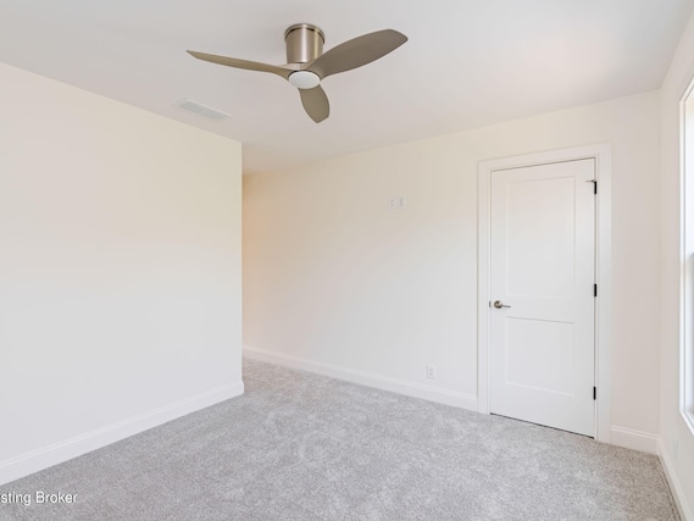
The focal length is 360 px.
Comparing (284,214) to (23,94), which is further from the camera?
(284,214)

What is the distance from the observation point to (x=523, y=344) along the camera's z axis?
2961 mm

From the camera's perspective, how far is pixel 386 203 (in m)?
3.63

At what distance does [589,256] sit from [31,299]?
3729 mm

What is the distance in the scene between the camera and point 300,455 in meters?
2.37

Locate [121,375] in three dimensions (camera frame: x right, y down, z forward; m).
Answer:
(-1.66, 0.84, 2.58)

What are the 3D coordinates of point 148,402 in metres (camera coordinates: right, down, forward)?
(-1.54, 1.09, 2.73)

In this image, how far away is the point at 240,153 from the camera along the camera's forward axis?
3.49 meters

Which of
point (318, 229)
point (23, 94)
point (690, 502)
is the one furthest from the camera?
point (318, 229)

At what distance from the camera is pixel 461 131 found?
3.19 m

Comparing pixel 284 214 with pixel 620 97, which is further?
pixel 284 214

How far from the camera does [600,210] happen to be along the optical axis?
2.64 m

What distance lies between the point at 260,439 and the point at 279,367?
1.72 meters

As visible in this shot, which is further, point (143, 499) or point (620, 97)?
point (620, 97)

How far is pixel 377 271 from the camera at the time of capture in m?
3.69

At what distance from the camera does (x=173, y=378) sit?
2.91 meters

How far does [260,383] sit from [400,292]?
1.73m

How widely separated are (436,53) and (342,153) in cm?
193

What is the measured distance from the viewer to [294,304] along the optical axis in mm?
4287

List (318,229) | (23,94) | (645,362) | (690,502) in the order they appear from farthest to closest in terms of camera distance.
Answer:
1. (318,229)
2. (645,362)
3. (23,94)
4. (690,502)

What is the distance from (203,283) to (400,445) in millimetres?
2069

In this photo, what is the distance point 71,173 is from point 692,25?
11.4 feet

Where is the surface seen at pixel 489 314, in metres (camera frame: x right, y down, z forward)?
(1.18, 0.45, 3.09)
